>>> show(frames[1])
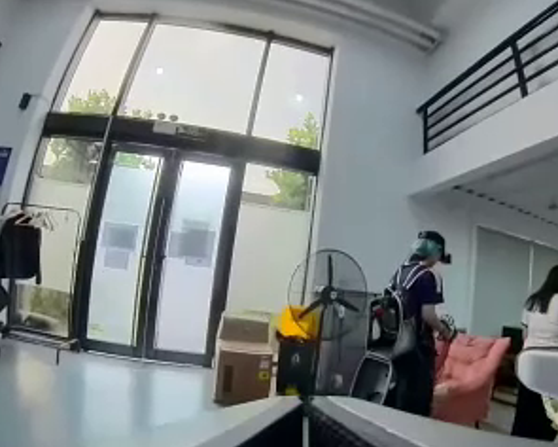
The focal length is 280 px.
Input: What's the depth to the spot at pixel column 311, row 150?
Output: Approx. 3.60 meters
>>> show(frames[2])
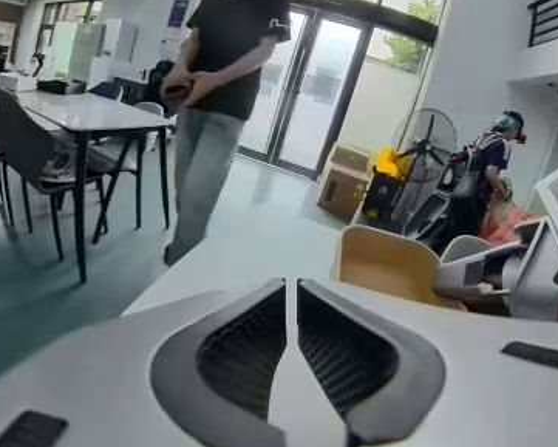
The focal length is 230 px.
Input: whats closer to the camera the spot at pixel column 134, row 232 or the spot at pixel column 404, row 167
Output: The spot at pixel column 134, row 232
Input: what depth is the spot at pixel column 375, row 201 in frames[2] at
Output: Approx. 2.83 meters
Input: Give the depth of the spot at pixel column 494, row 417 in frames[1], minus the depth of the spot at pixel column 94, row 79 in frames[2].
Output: -0.70 meters
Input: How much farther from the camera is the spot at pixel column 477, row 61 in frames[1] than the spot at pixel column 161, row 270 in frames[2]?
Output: 1.33 meters
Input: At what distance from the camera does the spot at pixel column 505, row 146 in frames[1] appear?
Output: Approx. 1.99 meters
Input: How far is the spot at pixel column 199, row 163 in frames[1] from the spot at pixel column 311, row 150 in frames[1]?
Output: Approx. 1.39 meters
